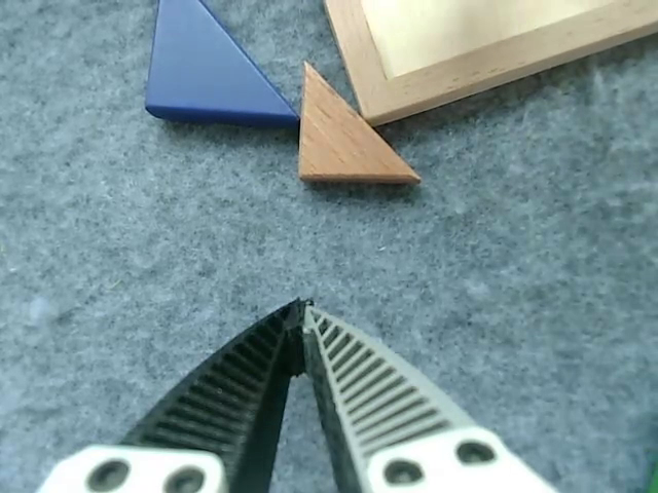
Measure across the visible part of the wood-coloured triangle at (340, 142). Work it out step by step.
Actual size ≈ 2.3 cm
Opposite edges: (303, 179), (363, 120)
Apparent size = √((363 - 303)² + (179 - 120)²) = 84 px
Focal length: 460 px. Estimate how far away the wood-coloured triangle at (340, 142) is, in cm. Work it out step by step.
Depth = focal length × actual size / apparent size = 460 × 2.3 / 84 = 12.6 cm
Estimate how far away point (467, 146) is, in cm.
13.5
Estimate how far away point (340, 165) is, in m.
0.130
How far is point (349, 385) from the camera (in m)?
0.093
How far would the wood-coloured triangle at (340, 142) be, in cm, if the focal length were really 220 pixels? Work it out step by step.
Depth = focal length × actual size / apparent size = 220 × 2.3 / 84 = 6.0 cm
